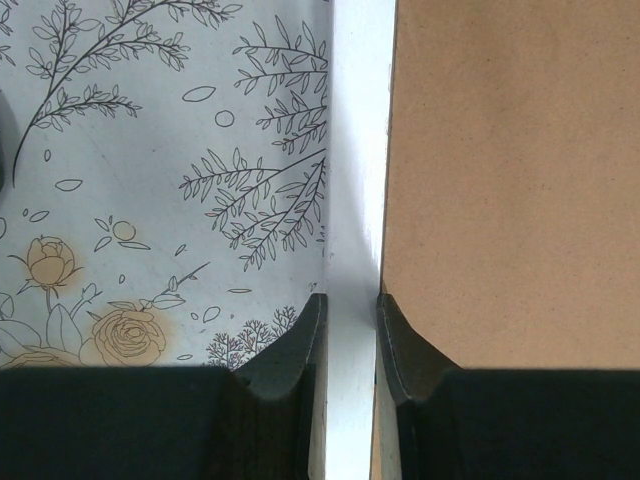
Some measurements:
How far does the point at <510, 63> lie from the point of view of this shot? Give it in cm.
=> That's 13.6 cm.
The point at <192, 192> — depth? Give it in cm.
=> It's roughly 15.9 cm from the lens.
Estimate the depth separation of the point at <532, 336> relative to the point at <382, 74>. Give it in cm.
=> Something like 3.6 cm.
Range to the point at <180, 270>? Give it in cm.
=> It's about 16.7 cm away.
